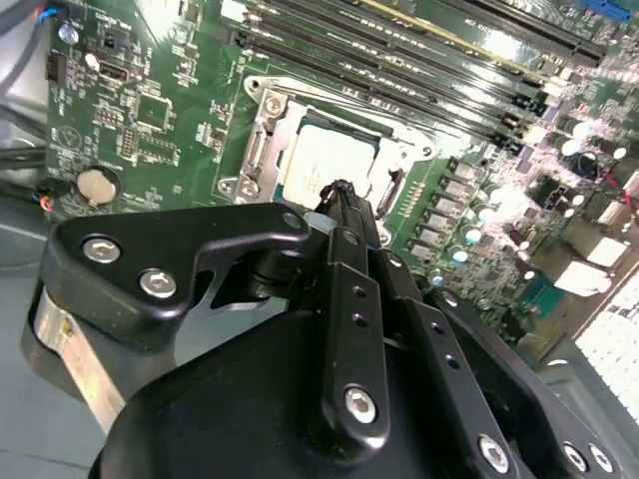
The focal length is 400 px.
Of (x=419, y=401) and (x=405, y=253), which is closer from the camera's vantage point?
(x=419, y=401)

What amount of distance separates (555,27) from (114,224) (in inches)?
7.71

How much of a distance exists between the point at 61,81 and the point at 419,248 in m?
0.21

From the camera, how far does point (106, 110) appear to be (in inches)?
7.91

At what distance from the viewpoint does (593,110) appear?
0.20 m

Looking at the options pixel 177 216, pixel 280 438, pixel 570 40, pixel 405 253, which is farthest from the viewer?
pixel 405 253

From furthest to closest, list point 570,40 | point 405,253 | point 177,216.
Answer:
point 405,253 > point 570,40 > point 177,216

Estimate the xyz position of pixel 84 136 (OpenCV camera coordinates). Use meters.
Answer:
(-0.124, -0.053, 0.207)

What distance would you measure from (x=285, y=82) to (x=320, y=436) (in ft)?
0.55

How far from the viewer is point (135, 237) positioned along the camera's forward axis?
81mm

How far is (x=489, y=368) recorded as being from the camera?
0.10m

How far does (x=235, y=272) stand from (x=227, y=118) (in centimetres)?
11.7

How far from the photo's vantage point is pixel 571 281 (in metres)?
0.21

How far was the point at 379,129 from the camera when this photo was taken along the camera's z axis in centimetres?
20.2

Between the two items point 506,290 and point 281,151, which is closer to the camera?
point 281,151

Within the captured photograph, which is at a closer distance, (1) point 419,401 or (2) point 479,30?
(1) point 419,401

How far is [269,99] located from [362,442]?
167 mm

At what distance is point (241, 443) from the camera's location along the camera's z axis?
0.06 meters

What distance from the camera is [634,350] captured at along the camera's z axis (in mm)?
190

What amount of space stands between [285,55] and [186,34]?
0.05 meters

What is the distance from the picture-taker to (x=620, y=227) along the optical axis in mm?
212

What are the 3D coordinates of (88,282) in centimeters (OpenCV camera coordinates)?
(-4.0, 0.8, 6.8)

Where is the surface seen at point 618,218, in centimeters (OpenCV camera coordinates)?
(16.1, -1.0, 21.0)
